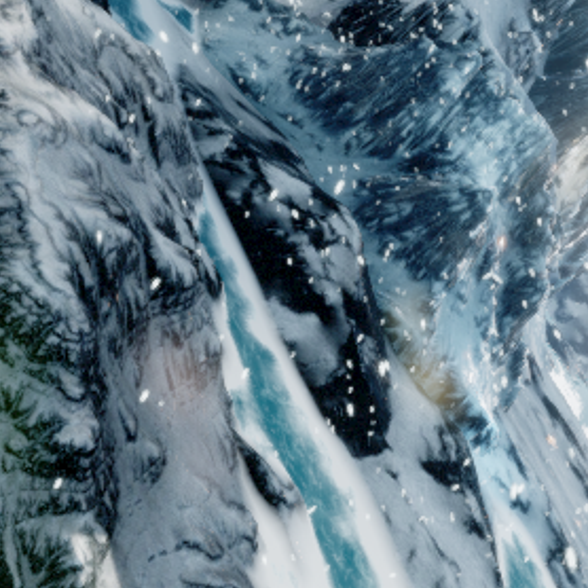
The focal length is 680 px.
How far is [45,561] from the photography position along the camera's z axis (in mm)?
4166

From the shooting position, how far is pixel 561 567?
52.6 feet

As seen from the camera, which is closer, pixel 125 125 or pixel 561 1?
pixel 125 125

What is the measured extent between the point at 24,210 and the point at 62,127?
1281 mm

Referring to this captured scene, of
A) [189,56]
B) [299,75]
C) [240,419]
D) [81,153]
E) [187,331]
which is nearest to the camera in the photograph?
[81,153]

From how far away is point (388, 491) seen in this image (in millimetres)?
10135

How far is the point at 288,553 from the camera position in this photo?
7.43 meters

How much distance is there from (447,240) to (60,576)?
43.0 ft

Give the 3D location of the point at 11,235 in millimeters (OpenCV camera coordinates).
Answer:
(-1786, -333, 4478)

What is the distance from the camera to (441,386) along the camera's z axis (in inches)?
587

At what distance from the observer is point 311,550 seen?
789 cm

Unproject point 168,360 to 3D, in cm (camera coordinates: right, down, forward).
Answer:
(-120, 68, 655)

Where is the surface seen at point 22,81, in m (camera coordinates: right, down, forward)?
(-2.15, -1.64, 5.77)

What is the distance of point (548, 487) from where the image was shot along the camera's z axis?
65.5 ft

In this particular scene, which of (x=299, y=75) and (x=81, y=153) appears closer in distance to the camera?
(x=81, y=153)

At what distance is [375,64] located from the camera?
16946 mm

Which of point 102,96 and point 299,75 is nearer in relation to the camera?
point 102,96

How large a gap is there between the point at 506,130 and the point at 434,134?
7.10 feet

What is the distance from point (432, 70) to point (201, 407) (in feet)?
42.1

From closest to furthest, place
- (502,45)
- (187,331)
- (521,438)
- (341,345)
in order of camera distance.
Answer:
(187,331), (341,345), (521,438), (502,45)

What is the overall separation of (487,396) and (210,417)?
495 inches

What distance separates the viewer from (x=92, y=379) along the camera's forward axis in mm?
4824

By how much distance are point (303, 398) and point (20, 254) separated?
6.17 m
